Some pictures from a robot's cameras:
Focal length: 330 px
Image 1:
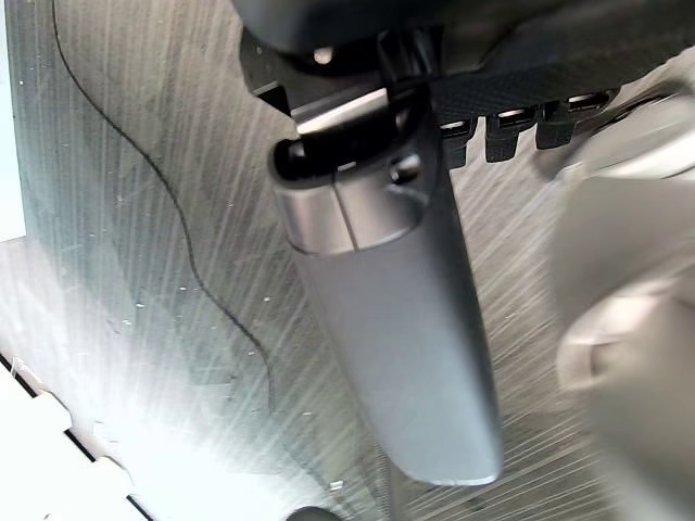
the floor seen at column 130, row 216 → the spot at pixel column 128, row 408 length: 39 in
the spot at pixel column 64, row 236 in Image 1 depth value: 43 in
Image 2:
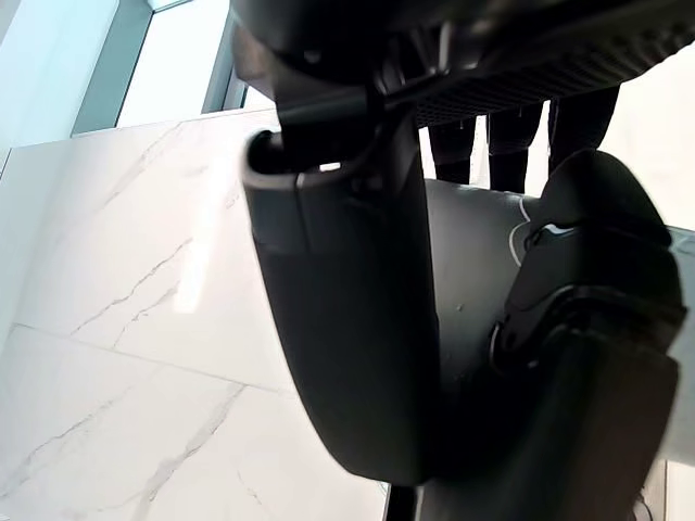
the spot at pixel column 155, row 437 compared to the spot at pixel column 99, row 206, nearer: The spot at pixel column 155, row 437
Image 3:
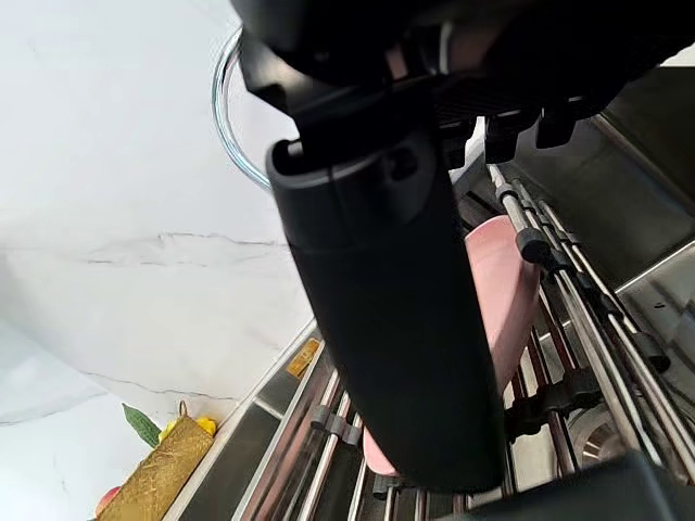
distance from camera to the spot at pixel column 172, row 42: 17 in
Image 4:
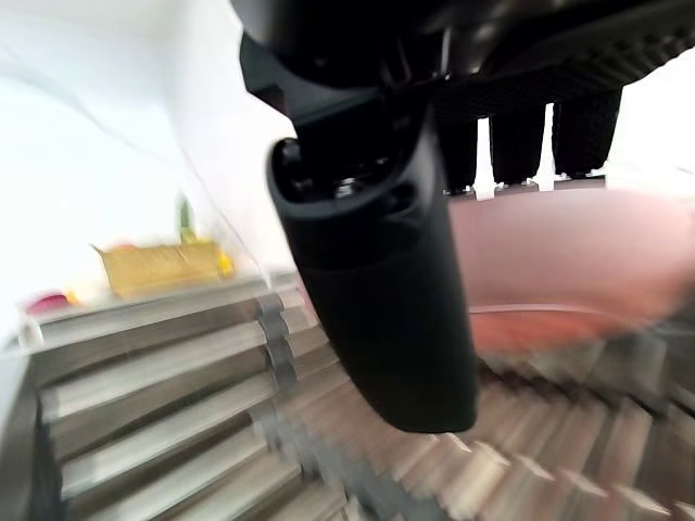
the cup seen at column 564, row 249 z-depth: 3 in
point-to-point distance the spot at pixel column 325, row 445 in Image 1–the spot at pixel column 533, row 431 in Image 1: 23 in
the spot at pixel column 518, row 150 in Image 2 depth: 5 in
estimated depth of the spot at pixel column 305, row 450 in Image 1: 42 in
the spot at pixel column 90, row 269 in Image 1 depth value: 44 in
